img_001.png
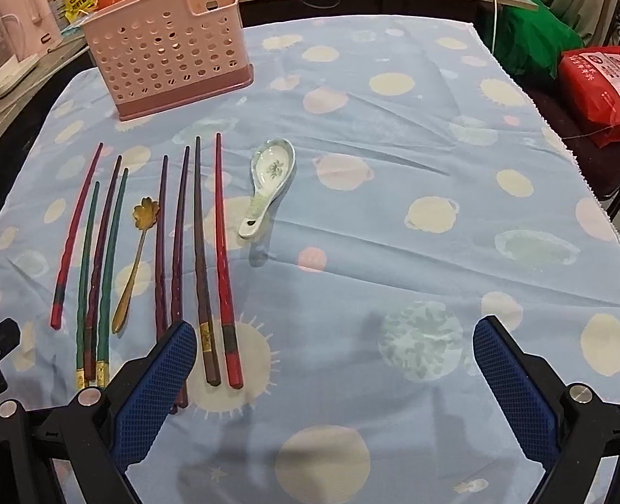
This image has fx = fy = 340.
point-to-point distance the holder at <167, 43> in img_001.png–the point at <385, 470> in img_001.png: 42 cm
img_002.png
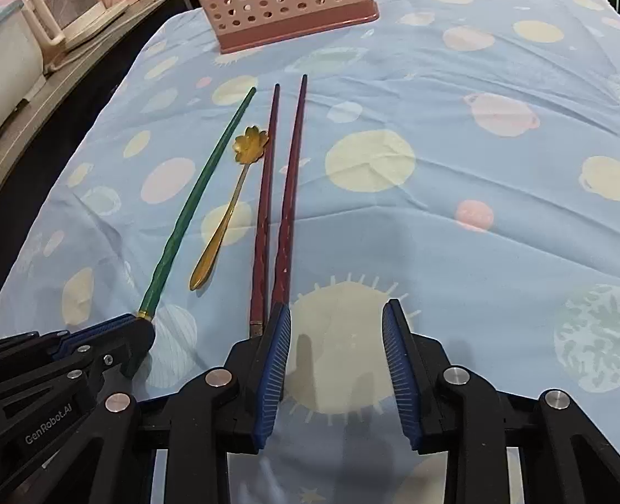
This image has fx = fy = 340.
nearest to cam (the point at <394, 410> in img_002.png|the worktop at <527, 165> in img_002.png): the point at <394, 410> in img_002.png
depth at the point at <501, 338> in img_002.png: 13 cm
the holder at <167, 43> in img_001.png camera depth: 30 cm
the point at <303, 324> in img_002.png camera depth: 16 cm
